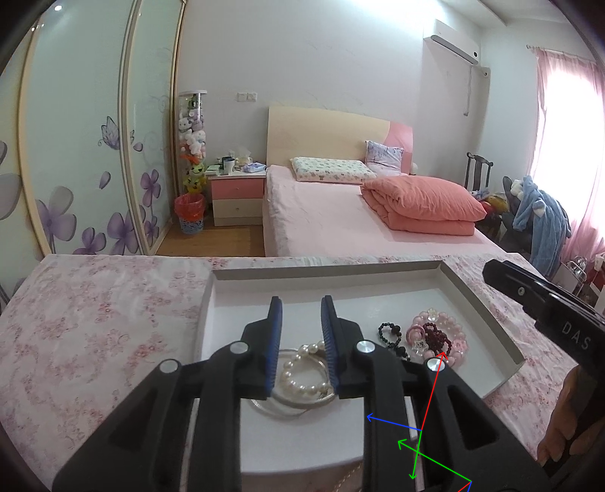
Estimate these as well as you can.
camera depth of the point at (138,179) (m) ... 1.2
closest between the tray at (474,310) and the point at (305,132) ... tray at (474,310)
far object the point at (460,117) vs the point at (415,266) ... point at (460,117)
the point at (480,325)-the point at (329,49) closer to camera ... point at (480,325)
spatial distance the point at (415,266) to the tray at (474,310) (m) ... 0.1
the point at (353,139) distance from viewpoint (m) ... 2.0
